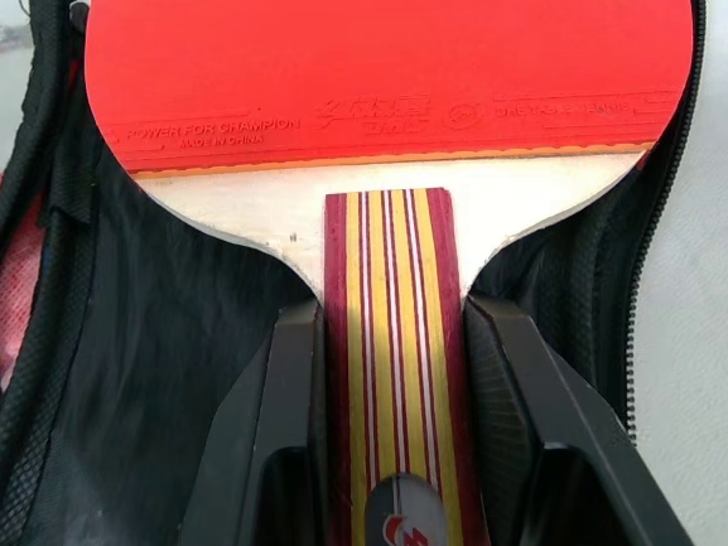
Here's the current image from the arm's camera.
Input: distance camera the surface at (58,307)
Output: 126 millimeters.
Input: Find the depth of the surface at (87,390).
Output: 118 millimeters.
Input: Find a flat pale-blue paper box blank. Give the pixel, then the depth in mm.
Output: No flat pale-blue paper box blank in view, so I can't say.
